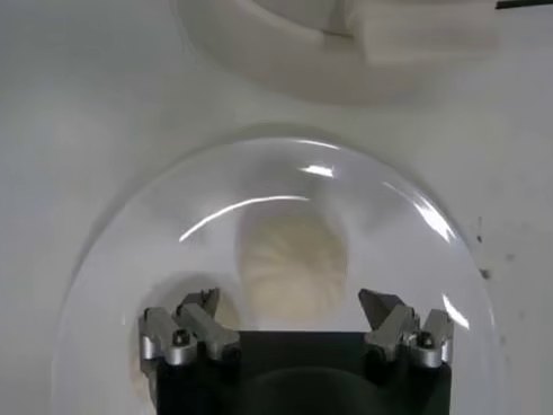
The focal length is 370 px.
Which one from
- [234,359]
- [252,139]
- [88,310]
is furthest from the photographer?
[252,139]

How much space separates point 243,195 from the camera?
0.943ft

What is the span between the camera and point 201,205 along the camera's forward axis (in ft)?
0.918

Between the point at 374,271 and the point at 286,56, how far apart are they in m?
0.186

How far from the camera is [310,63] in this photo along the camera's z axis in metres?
0.308

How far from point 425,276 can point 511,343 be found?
94mm

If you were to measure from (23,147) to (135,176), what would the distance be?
0.087m

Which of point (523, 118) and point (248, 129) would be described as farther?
point (523, 118)

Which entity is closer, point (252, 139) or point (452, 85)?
point (252, 139)

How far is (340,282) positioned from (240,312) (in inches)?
3.17

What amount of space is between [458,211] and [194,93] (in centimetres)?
24.7

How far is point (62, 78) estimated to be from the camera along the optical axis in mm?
298

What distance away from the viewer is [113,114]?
0.297 metres

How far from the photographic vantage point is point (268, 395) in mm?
124

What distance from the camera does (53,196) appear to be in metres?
0.277

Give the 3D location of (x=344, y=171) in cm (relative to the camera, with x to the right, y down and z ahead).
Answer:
(5.4, -2.8, 29.9)

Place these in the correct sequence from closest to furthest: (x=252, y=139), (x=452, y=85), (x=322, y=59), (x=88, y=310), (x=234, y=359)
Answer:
(x=234, y=359) < (x=88, y=310) < (x=322, y=59) < (x=252, y=139) < (x=452, y=85)

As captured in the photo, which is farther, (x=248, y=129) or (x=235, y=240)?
(x=248, y=129)

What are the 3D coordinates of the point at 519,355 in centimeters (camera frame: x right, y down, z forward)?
(20.0, 12.2, 30.5)

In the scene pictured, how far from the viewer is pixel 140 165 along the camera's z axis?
292 mm

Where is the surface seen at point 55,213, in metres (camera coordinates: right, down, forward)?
(-0.165, 0.005, 0.275)

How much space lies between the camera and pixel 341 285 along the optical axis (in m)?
0.290

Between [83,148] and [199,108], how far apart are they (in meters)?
0.096
